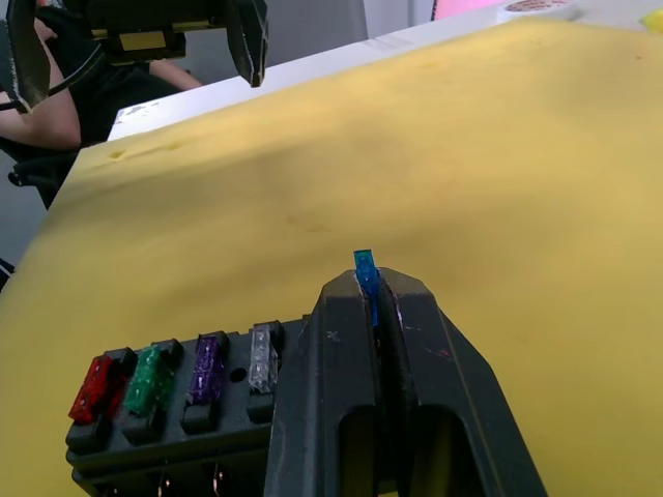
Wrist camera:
> What is the depth value of pixel x=299, y=185? No need to be exact. Reply in plain English.
Around 24cm.
> How far away from the viewer does pixel x=137, y=436 sit? No need to be exact. Reply in plain English.
Around 9cm.
> Distance to pixel x=324, y=187 exceeds distance to pixel x=239, y=450 by how much? No need to be exact. Reply in plain English.
13cm behind.
> i need the depth for pixel x=371, y=164
No need to be exact. Reply in plain English.
24cm, roughly.
> What's the distance to pixel x=423, y=134 from the camera position? No need to be exact. Reply in plain English.
Depth: 26cm.
> Is pixel x=199, y=406 nearer than 5cm to the camera or not?
no
